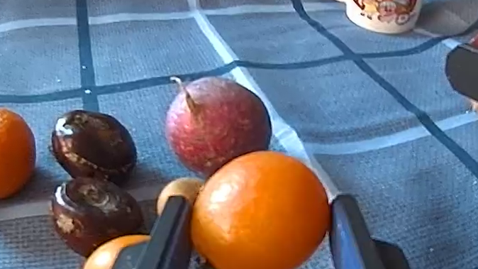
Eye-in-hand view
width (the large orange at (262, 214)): 1.4 inches
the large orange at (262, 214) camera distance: 4.1 inches
